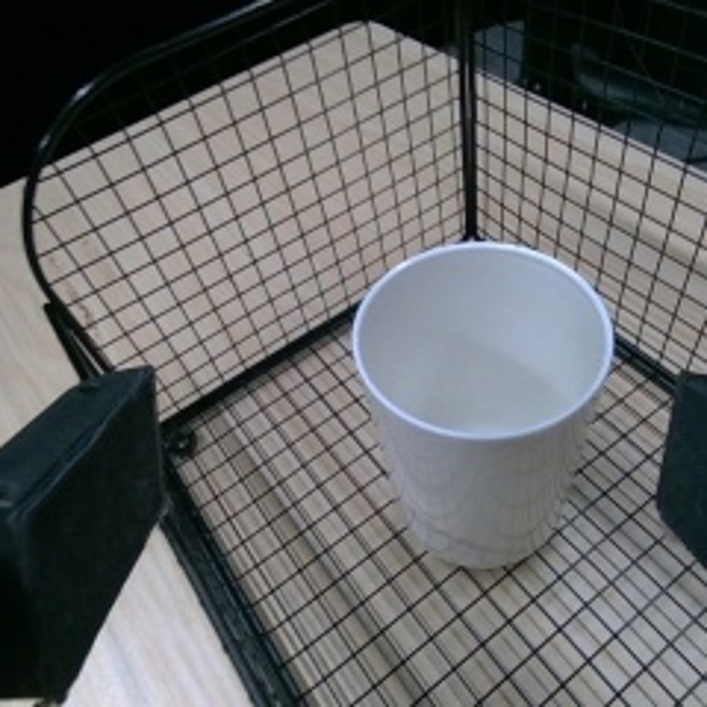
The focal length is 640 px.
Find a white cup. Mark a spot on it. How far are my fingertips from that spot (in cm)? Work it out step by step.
Where the fingertips would meet: at (397, 390), depth ≈ 11.2 cm
White cup: at (484, 325), depth ≈ 23.1 cm
Forward = object depth - fingertip depth = 23.1 - 11.2 = 11.9 cm
Right of the fingertips ≈ 4.1 cm
Down from the fingertips ≈ -1.6 cm
Distance = sqrt(forward^2 + right^2 + down^2) = sqrt(11.9^2 + 4.1^2 + (-1.6)^2) = 12.7 cm
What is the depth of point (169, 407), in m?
0.32
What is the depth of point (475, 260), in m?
0.21
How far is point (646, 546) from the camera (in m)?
0.25
